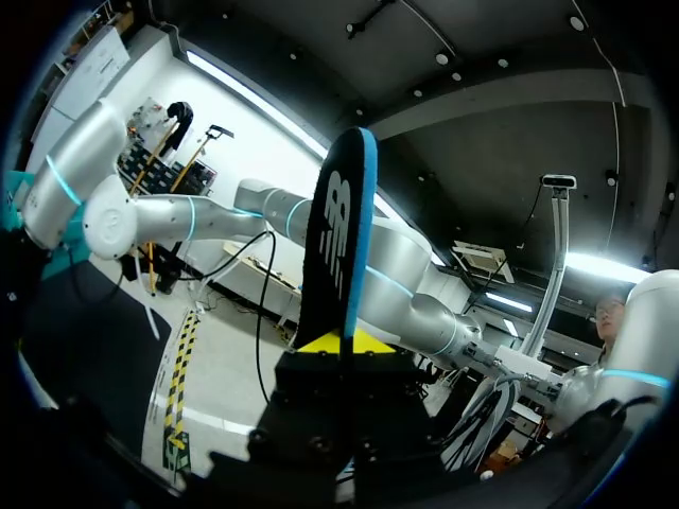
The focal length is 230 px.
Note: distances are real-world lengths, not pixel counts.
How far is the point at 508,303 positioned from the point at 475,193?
8.844 feet

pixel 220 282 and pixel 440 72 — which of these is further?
pixel 220 282

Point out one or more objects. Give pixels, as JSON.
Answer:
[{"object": "insole", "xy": [340, 223]}]

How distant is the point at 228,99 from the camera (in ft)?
7.78

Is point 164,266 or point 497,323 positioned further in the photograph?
point 497,323

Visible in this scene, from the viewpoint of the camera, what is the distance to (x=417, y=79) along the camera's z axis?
65.71 inches

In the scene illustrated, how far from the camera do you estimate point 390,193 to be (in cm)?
335.8

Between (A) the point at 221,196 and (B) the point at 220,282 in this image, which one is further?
(B) the point at 220,282

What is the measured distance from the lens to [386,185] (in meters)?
3.29

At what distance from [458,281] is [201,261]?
4.95 metres

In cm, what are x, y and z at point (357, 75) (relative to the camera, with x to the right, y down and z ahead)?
(15.4, -207.1, 206.5)

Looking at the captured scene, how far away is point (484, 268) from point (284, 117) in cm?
407.4

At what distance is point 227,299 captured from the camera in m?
2.91

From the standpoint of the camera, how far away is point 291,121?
2623mm

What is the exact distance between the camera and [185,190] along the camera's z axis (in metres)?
2.09

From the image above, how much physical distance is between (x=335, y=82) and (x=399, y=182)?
1.80 m

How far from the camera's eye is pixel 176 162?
81.15 inches

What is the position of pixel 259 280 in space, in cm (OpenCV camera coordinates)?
(-121.7, 43.8, 304.0)
